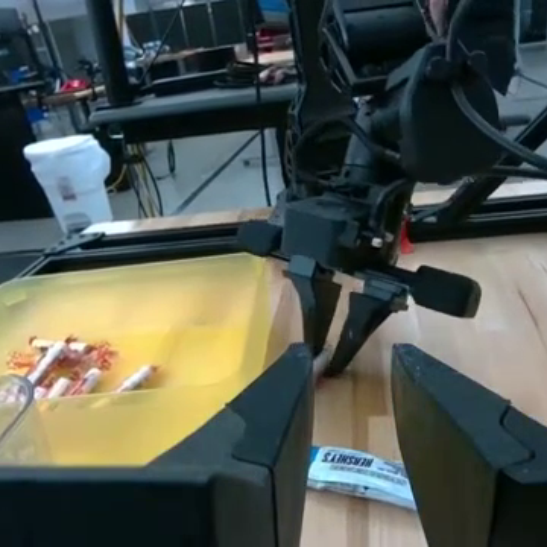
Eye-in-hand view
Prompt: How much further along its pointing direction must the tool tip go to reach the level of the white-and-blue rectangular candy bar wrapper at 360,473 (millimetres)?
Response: 125 millimetres

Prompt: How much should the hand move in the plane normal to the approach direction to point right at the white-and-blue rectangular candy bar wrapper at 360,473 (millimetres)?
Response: right: 19 millimetres and down: 142 millimetres

